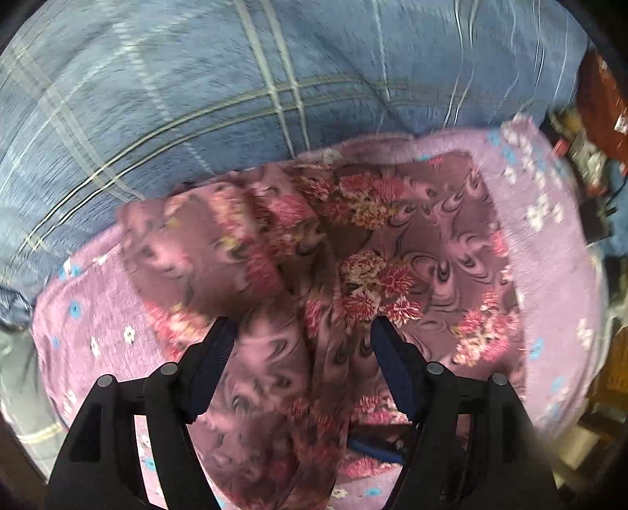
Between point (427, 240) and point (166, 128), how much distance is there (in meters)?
0.20

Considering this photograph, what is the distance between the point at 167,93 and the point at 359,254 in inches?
6.70

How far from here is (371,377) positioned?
149 mm

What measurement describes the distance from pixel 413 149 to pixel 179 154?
19.8 centimetres

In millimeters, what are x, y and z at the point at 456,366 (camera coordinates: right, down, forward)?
(111, 79, 144)

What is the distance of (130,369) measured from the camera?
6.72 inches

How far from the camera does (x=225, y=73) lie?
4.40 inches

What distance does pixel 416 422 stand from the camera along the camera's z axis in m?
0.06

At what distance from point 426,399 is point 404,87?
0.665 feet

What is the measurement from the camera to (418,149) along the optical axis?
18.9 centimetres

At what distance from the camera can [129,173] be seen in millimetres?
146

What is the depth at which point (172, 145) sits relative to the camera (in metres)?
0.14

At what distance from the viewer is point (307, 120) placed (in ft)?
0.53

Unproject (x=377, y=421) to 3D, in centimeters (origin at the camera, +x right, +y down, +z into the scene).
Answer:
(5.3, 12.1, 14.7)

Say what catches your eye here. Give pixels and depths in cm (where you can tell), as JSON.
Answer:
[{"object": "blue plaid blanket", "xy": [236, 79], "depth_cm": 11.7}, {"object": "lilac flowered cloth", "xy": [550, 251]}, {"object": "maroon fleece garment", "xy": [377, 251], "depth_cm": 16.0}]
